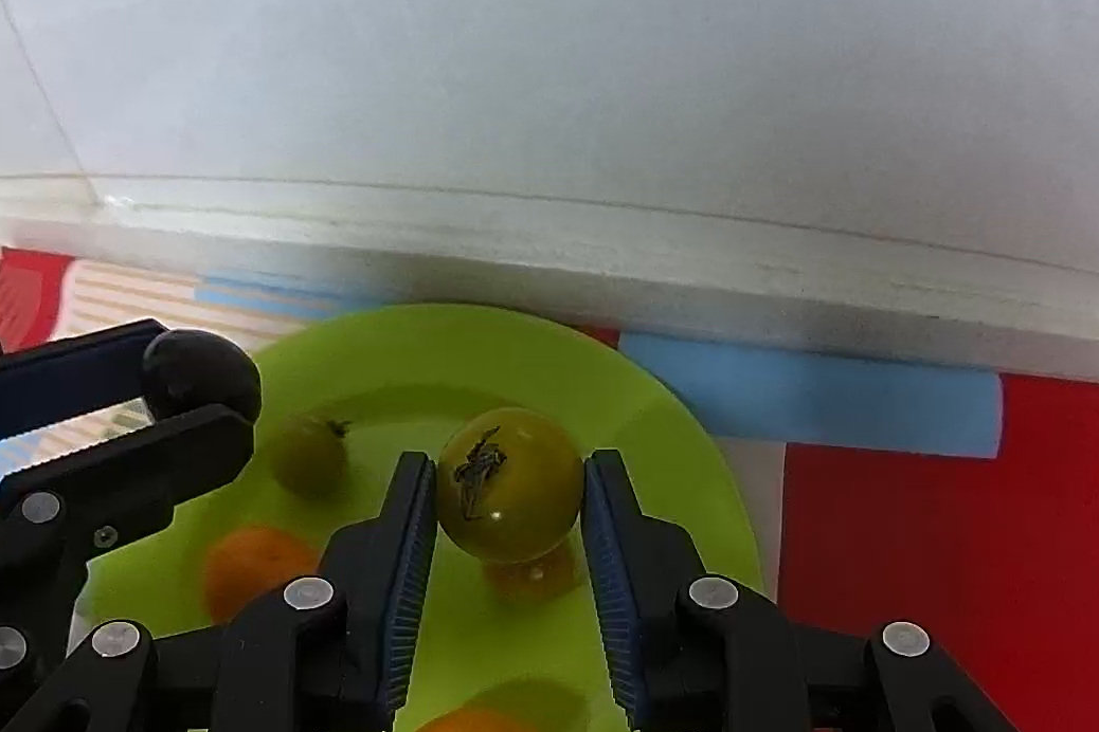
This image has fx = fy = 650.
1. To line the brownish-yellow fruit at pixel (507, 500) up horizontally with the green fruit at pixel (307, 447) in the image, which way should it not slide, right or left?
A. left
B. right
B
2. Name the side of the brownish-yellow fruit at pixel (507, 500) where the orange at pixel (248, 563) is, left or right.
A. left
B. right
A
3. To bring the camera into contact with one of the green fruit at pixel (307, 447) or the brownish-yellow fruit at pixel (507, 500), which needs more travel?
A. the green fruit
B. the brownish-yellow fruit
A
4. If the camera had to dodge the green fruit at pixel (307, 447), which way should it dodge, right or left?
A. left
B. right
B
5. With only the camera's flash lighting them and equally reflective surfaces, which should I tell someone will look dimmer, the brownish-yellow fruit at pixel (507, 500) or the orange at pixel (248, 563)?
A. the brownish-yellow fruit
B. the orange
B
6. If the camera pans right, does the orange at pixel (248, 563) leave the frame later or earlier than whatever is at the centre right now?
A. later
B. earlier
B
